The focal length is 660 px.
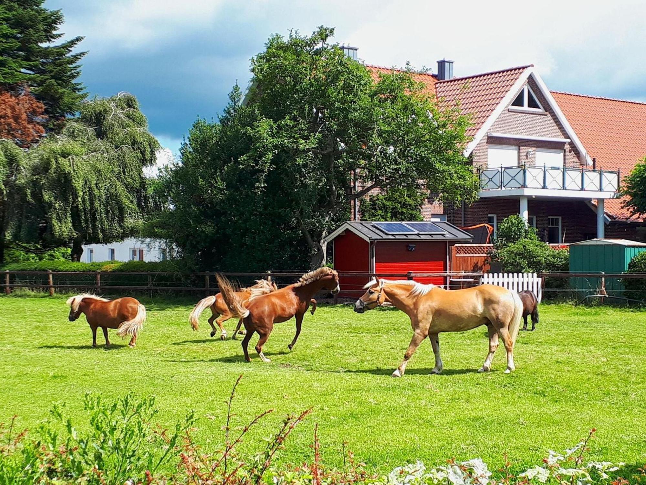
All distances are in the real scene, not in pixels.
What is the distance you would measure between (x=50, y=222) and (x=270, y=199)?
10.5 metres

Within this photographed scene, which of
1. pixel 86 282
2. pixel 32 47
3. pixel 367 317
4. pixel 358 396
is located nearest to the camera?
pixel 358 396

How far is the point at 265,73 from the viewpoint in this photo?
76.6ft

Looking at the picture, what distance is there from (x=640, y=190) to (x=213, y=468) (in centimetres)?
2791

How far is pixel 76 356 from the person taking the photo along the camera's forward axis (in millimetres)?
12039

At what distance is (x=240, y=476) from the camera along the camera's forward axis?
429 centimetres

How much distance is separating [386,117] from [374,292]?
13917 millimetres

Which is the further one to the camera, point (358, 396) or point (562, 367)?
point (562, 367)

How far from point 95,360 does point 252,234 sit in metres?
13.3

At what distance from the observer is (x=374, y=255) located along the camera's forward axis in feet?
74.2

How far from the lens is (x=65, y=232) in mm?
28219

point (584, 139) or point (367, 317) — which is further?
point (584, 139)

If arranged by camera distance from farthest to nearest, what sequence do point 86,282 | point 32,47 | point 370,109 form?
point 32,47 → point 86,282 → point 370,109

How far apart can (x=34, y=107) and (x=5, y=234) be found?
7.30m

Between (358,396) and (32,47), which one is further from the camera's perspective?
(32,47)

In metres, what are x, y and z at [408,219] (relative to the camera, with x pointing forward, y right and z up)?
(28.08, 3.62, 0.98)

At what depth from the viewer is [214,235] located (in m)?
24.8

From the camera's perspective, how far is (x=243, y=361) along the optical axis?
11.5m

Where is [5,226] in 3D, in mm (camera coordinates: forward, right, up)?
(29781, -14256, 733)

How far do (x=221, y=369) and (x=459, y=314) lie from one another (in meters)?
3.77

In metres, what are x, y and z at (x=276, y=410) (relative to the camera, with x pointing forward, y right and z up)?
(7.49, -0.52, -1.89)

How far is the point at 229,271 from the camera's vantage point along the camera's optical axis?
2541 cm

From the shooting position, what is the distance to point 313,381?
9203mm
